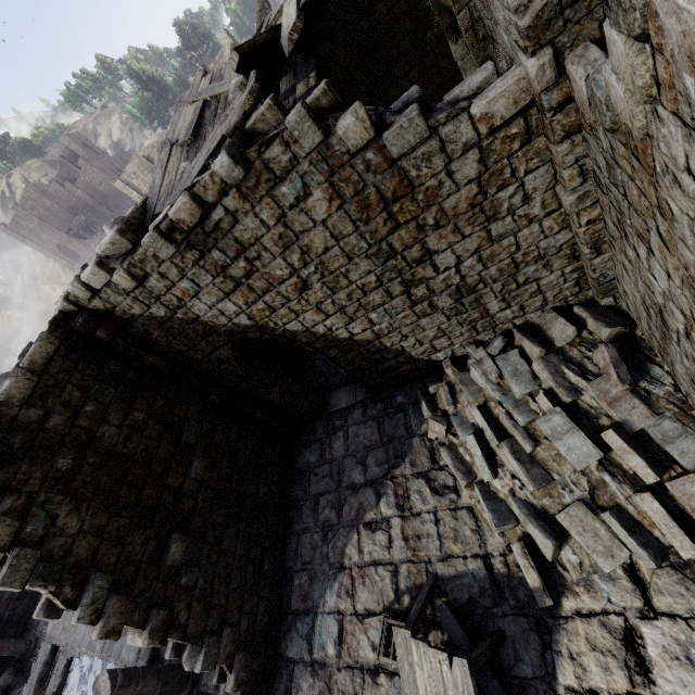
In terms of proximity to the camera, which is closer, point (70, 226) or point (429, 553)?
point (429, 553)

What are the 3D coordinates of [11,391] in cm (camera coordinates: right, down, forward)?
(-594, 78, 614)

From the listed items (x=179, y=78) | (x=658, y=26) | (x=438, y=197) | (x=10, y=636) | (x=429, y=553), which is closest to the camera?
(x=658, y=26)

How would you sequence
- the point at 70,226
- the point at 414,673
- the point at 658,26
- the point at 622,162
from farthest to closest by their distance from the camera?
the point at 70,226 → the point at 414,673 → the point at 622,162 → the point at 658,26

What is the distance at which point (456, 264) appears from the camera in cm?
607

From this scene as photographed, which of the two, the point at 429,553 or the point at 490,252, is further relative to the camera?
the point at 429,553

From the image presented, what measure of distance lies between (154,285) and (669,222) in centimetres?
735

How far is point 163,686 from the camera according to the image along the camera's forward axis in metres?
8.58

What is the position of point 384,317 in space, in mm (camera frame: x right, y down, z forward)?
(777, -620, 7211)

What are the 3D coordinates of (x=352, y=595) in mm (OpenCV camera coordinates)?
(105, 5336, 7473)

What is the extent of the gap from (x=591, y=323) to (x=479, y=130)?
392cm

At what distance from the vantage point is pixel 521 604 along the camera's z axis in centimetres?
558

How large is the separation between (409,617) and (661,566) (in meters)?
3.83

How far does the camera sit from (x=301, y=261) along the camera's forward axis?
6035 millimetres

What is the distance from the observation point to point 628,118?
2629 millimetres

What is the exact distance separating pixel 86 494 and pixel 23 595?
20177 mm

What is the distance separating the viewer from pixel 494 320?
7250mm

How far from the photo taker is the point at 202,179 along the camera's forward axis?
5.02 meters

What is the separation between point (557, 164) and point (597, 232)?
4.49 feet

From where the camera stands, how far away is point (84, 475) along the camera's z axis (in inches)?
257

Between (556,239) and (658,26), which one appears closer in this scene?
(658,26)

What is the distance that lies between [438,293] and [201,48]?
104m

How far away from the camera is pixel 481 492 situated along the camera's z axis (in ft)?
21.1
